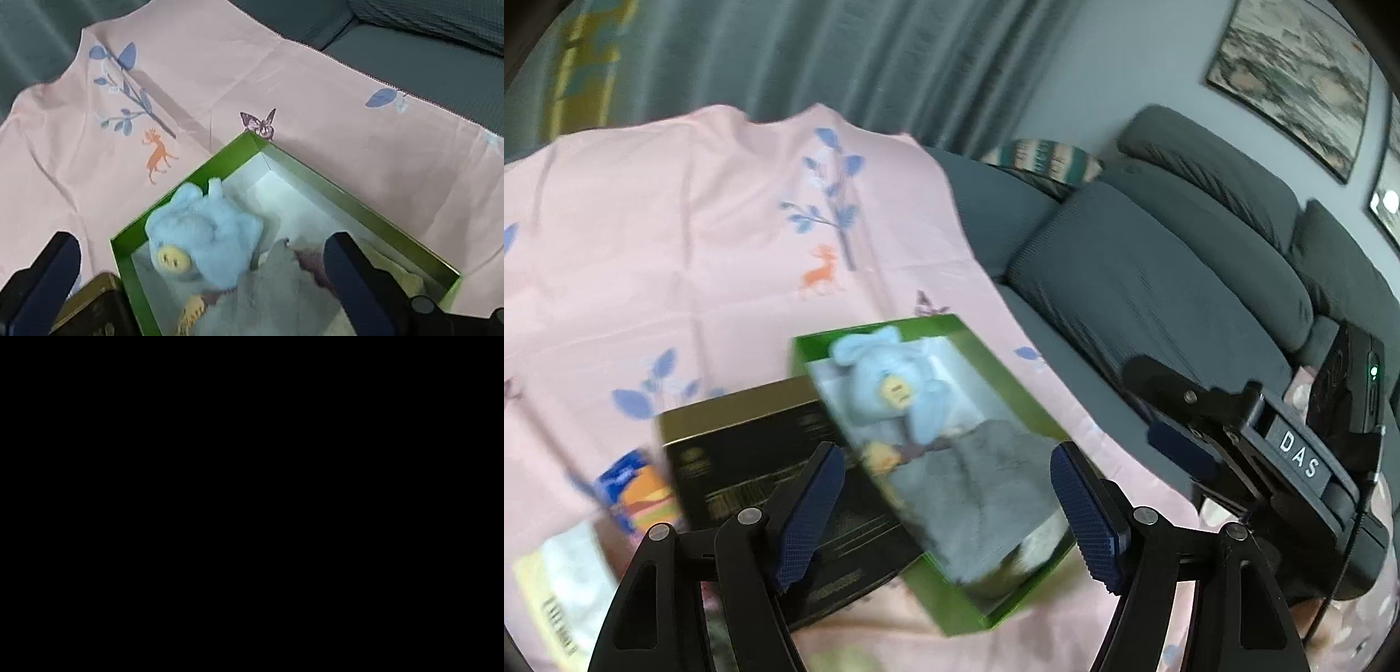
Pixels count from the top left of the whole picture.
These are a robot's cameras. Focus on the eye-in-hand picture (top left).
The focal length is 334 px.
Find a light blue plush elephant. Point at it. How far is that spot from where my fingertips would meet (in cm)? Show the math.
Where the fingertips would meet: at (208, 239), depth ~ 12.9 cm
Light blue plush elephant: at (203, 241), depth ~ 28.3 cm
Ahead = object depth - fingertip depth = 28.3 - 12.9 = 15.4 cm
Right of the fingertips ~ -0.3 cm
Down from the fingertips ~ 4.5 cm
Total distance = sqrt(ahead**2 + right**2 + down**2) = sqrt(15.4**2 + (-0.3)**2 + 4.5**2) = 16.0 cm
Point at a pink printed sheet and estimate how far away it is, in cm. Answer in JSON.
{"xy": [231, 52], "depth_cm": 50.6}
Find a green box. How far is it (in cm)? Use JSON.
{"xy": [309, 175], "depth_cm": 28.6}
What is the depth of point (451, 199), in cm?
25.4
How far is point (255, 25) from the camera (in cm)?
51.7
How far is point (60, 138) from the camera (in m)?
0.543
